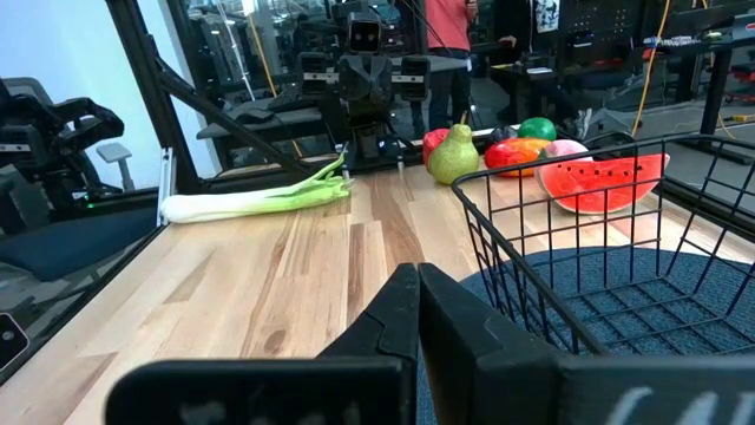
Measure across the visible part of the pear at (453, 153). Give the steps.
Actual size: about 7.6 cm
Edge pixels: (429, 165), (472, 144)
Size in pixels = sqrt((472 - 429)^2 + (165 - 144)^2) = 48 px
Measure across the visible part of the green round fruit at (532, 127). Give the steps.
Actual size: about 6.0 cm
Edge pixels: (521, 126), (555, 130)
Size in pixels = sqrt((555 - 521)^2 + (130 - 126)^2) = 34 px
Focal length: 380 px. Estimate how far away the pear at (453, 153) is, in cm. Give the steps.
Distance = focal length * actual size / size in pixels = 380 * 7.6 / 48 = 60.2 cm
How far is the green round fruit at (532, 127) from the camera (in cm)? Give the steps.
Distance = focal length * actual size / size in pixels = 380 * 6.0 / 34 = 67.1 cm
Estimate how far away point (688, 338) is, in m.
0.282
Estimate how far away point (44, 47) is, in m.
1.982
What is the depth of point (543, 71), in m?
2.271
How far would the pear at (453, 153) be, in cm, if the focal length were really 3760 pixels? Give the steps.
Distance = focal length * actual size / size in pixels = 3760 * 7.6 / 48 = 595.3 cm
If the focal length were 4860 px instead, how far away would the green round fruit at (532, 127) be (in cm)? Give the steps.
Distance = focal length * actual size / size in pixels = 4860 * 6.0 / 34 = 857.6 cm
